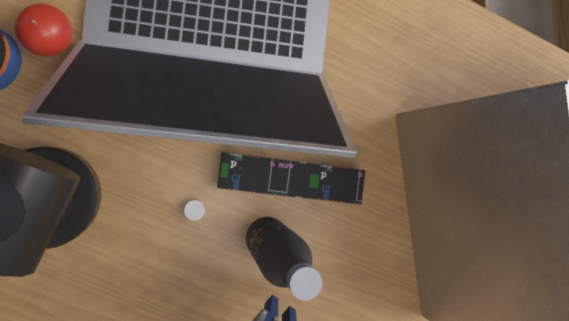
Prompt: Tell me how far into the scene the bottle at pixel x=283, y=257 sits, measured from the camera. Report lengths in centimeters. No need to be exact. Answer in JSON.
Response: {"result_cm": 48}

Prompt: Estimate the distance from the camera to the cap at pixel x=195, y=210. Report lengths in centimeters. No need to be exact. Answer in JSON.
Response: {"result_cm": 61}

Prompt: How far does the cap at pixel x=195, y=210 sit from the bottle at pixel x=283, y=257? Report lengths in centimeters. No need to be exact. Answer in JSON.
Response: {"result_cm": 18}

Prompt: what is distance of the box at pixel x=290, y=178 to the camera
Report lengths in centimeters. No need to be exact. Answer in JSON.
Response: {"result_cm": 62}

